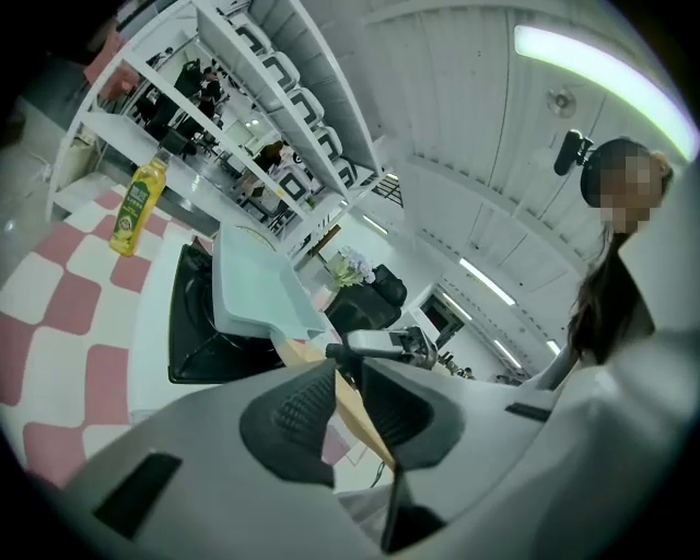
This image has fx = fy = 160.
The point at column 210, row 226 has a depth from the camera of 0.8 m.
The point at column 358, row 314 lies at roughly 1.1 m from the camera.
Seen from the camera, the point at column 398, row 259 lies further off than the point at column 468, row 149 by about 3.1 m.
The point at column 407, row 228 has a depth from the camera of 3.8 m.
The distance between the lens and the point at column 471, row 330 is 4.2 m.
The real-world distance between the point at column 358, row 314 and the point at column 468, row 149 is approximately 2.1 m.
